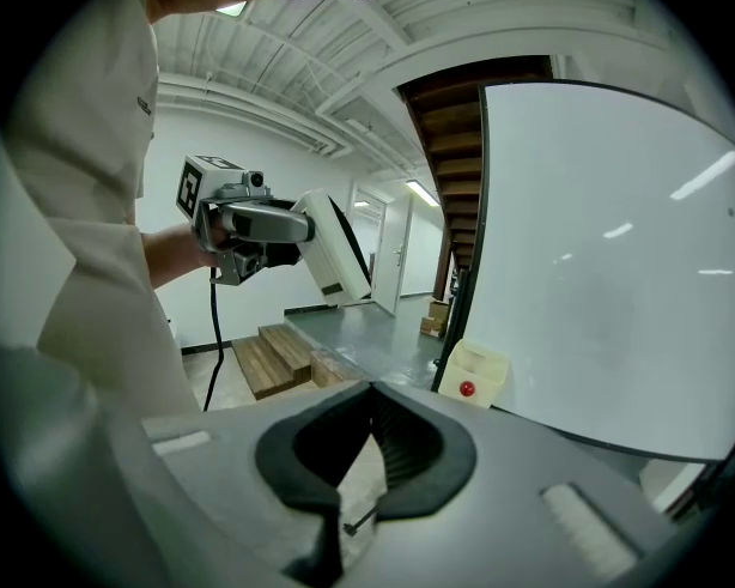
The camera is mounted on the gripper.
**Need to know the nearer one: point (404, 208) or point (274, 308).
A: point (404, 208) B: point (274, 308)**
B

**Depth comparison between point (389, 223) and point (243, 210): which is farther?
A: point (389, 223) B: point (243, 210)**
A

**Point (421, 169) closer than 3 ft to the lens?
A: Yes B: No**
B

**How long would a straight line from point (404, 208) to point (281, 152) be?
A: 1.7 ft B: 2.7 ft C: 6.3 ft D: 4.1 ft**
C

